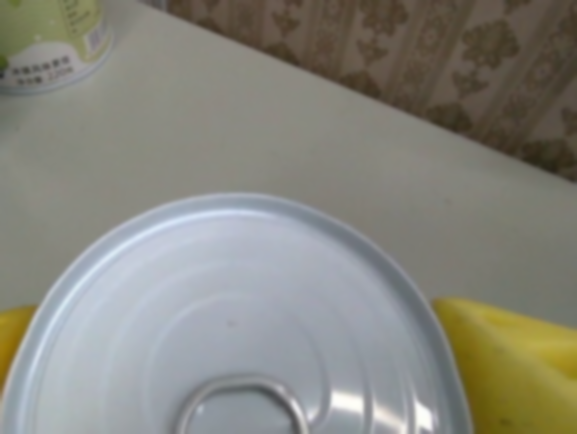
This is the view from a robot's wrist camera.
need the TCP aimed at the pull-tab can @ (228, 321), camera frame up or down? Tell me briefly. Should be up.
